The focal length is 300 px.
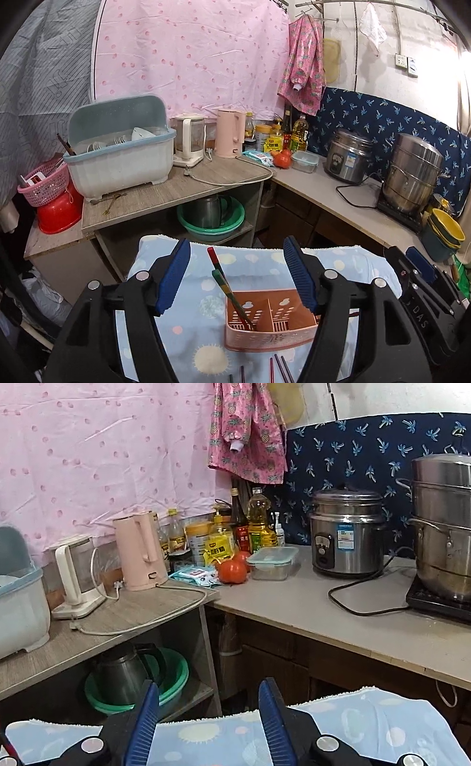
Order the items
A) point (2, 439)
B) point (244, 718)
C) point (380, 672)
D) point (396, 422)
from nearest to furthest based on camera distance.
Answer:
point (244, 718) → point (380, 672) → point (2, 439) → point (396, 422)

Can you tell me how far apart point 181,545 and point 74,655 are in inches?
25.37

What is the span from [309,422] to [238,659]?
3.378 ft

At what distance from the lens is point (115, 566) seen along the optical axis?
99.9 centimetres

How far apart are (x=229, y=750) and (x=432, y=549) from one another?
0.591 m

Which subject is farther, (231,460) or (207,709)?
(231,460)

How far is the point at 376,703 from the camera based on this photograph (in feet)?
1.266

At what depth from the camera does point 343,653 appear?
650mm

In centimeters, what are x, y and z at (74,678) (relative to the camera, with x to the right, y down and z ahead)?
(-54.3, 33.9, 84.9)

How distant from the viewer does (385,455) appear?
0.892 metres

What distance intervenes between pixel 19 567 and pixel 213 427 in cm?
86.7

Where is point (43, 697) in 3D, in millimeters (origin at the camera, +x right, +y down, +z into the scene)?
(-637, 392, 776)

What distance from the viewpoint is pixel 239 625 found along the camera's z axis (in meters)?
0.970

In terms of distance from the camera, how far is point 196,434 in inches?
46.52

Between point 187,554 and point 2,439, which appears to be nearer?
point 2,439

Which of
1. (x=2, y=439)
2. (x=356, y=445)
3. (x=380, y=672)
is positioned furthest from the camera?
(x=356, y=445)

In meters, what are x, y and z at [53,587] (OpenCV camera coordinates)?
(-0.568, 0.025, 0.811)

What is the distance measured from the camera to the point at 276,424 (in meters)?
1.106

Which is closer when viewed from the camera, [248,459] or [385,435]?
[385,435]

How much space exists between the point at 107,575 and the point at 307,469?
34.54 inches

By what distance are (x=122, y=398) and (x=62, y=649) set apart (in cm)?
89.6

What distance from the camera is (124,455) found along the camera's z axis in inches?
37.84

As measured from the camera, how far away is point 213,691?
3.110 ft
